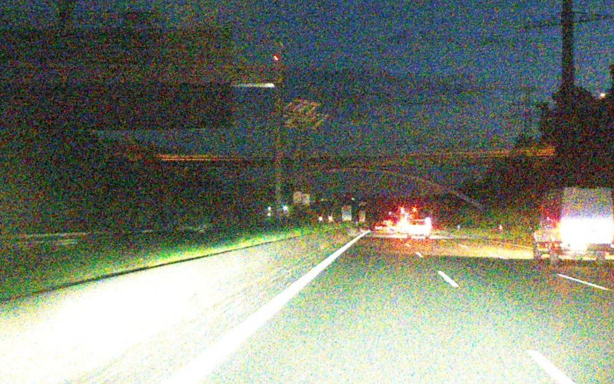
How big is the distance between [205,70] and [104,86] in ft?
16.0

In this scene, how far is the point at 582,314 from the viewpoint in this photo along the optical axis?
15.6m

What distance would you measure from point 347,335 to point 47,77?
32.9m

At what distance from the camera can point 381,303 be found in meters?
17.4

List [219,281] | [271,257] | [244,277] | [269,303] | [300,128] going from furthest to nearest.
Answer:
[300,128] → [271,257] → [244,277] → [219,281] → [269,303]

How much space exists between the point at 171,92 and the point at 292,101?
7.77 metres

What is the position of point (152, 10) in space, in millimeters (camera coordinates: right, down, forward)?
(-6772, -7635, 44421)

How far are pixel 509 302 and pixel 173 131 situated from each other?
2807cm

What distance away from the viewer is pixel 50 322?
371 inches

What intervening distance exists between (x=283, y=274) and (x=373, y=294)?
23.0ft

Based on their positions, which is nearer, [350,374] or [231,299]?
[350,374]

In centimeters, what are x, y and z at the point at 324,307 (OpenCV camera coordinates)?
(29, 188, 1676)

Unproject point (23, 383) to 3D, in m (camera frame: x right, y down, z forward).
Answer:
(-2.30, 1.50, 8.27)

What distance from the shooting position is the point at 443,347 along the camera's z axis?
451 inches

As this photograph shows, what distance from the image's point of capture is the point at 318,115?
186ft

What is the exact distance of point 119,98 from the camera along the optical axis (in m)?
44.2

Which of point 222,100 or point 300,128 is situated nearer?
point 222,100

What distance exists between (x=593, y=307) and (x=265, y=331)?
6.72m

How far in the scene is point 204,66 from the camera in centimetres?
4246

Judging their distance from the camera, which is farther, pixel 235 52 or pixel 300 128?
pixel 300 128

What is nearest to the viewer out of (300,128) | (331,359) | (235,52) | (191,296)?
(331,359)

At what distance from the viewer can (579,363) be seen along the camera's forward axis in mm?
10342

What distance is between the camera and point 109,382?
9187mm
